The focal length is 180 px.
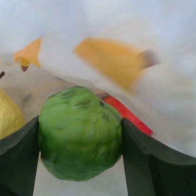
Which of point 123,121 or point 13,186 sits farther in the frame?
point 123,121

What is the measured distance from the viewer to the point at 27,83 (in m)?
0.23

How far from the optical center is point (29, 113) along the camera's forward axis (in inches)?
8.98

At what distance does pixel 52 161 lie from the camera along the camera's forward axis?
0.12m

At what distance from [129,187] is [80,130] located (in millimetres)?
49

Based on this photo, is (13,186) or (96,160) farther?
(96,160)

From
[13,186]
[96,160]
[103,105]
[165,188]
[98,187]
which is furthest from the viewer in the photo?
[98,187]

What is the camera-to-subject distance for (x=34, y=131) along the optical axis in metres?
0.12

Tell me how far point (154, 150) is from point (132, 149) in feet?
0.08

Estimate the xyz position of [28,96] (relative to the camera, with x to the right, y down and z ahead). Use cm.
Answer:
(-9.2, -0.2, 23.2)

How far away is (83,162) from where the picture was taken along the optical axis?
0.368ft

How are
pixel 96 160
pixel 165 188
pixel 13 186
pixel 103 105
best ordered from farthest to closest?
pixel 103 105 > pixel 96 160 > pixel 13 186 > pixel 165 188

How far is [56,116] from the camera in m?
0.12

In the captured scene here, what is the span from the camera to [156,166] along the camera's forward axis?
7.1 centimetres

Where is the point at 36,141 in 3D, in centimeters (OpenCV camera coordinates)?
(-4.2, 2.9, 12.0)

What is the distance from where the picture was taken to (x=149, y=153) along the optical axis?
0.265 ft

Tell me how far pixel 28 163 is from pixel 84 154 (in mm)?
34

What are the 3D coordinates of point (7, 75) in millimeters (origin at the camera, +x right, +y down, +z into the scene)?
(-117, -30, 228)

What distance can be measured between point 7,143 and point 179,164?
7.8cm

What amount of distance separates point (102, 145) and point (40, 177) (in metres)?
0.14

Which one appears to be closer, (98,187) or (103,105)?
(103,105)

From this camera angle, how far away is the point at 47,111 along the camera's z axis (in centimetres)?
12.4

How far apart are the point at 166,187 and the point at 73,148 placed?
62 mm
